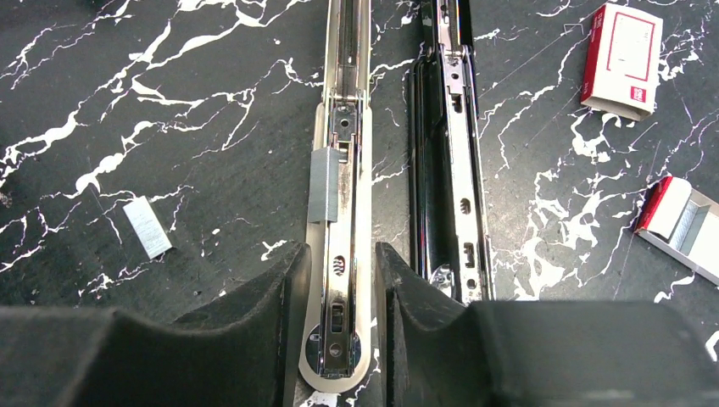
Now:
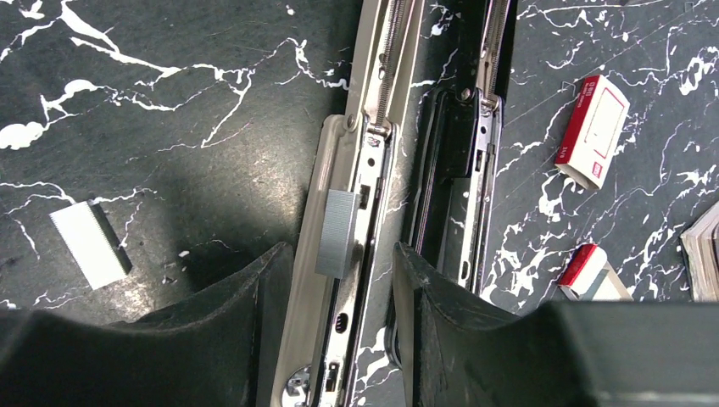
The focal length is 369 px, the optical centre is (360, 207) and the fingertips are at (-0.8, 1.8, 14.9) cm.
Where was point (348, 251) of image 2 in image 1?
[332, 196]
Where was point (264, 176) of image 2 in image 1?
[272, 164]
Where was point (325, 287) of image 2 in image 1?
[321, 234]
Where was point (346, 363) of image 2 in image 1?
[350, 304]
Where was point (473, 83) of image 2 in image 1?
[435, 41]
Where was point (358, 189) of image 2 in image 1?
[336, 146]
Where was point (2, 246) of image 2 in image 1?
[101, 236]
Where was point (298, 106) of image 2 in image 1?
[293, 105]
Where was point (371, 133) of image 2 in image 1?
[340, 101]
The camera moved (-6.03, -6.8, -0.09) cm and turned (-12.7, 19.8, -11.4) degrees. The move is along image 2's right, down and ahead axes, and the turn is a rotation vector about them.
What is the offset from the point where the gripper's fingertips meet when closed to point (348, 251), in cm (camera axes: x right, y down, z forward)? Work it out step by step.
Same point in image 1: (332, 196)
Lens distortion: small
Without the rotation = (332, 196) rotated by (12.7, -19.8, 11.4) degrees = (204, 87)
Parallax in y = 87 − 251 = -164 px
Pixels from centre = 87 − 207 = -120 px
Depth = (focal length × move down − pixels from centre × move ahead) / parallax = (369 × (-6.8) − (-120) × (-0.09)) / (-164) = (-2509.2 − 10.8) / (-164) = -2520 / (-164) = 15.4 cm
Right of the camera = (x − centre x) × depth / focal length = (348 − 360) × 15.4 / 369 = -0.5 cm
Down from the camera = (y − centre y) × depth / focal length = (251 − 207) × 15.4 / 369 = 1.8 cm
From the fingertips = (right, down, depth) − fingertips = (-0.5, 1.8, 15.4) − (-0.8, 1.8, 14.9) = (0.3, 0.0, 0.5) cm
Between the fingers? yes
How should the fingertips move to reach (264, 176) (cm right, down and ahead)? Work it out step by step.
Same point in image 1: (272, 164)
Lens distortion: small
Without the rotation = (272, 164) rotated by (12.7, -19.8, 11.4) degrees = (130, 27)
Parallax in y = 27 − 176 = -149 px
Pixels from centre = 27 − 207 = -180 px
Depth = (focal length × move down − pixels from centre × move ahead) / parallax = (369 × (-6.8) − (-180) × (-0.09)) / (-149) = (-2509.2 − 16.2) / (-149) = -2525.4 / (-149) = 16.9 cm
Right of the camera = (x − centre x) × depth / focal length = (264 − 360) × 16.9 / 369 = -4.4 cm
Down from the camera = (y − centre y) × depth / focal length = (176 − 207) × 16.9 / 369 = -1.4 cm
From the fingertips = (right, down, depth) − fingertips = (-4.4, -1.4, 16.9) − (-0.8, 1.8, 14.9) = (-3.6, -3.2, 2.0) cm
Between the fingers? no
